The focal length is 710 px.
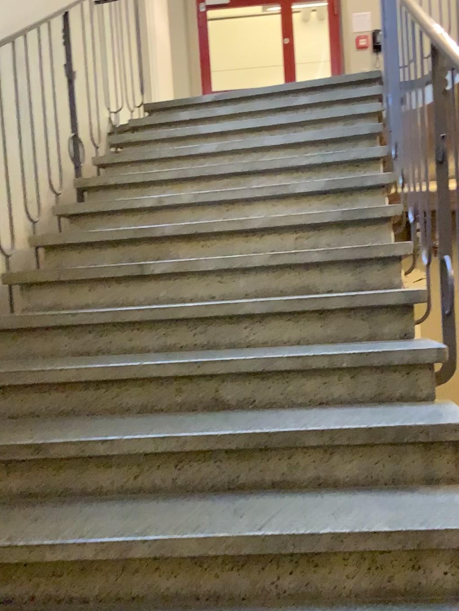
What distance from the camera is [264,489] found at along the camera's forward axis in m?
1.85

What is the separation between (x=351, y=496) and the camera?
5.68 ft

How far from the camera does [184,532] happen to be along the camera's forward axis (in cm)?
156

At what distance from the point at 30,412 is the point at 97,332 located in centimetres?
46

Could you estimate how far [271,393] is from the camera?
2.14 meters

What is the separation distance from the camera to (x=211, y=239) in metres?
2.98

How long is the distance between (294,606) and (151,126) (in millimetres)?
3574

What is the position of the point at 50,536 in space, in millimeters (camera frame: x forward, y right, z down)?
(1604, -408, 528)

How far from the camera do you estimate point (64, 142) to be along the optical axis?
12.0 feet

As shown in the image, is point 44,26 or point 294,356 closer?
point 294,356

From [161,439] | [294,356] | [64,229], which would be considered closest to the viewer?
[161,439]

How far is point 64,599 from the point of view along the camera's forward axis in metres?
1.60

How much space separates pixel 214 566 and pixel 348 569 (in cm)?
30

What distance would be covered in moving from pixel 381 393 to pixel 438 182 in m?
0.65

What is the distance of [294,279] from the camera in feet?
8.66

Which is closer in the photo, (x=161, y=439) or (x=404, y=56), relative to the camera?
(x=161, y=439)

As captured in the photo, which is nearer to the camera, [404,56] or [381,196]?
[404,56]

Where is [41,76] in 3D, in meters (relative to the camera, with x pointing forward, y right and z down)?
(3.46, -0.90, -1.09)

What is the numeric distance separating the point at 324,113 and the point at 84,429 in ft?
9.07

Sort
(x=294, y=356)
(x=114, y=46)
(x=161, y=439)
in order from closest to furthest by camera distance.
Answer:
(x=161, y=439) < (x=294, y=356) < (x=114, y=46)

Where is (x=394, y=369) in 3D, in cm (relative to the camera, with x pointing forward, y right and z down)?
(212, 50, 19)

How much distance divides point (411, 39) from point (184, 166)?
1561mm

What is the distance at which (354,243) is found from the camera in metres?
2.77
